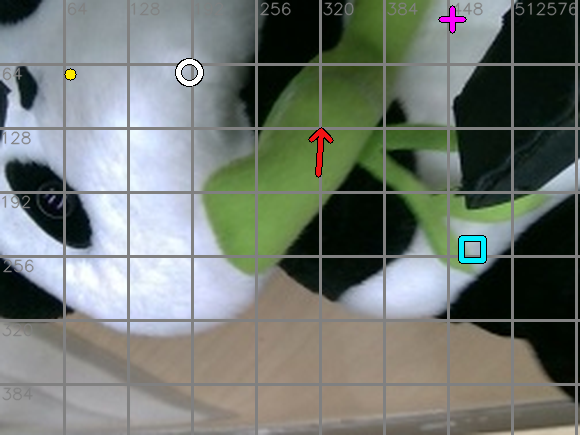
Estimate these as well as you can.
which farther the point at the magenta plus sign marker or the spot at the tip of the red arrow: point at the magenta plus sign marker
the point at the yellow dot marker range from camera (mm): 103
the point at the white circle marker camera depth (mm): 108
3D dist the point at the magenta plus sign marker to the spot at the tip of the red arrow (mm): 52
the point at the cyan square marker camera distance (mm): 123
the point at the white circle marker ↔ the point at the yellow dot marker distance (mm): 25
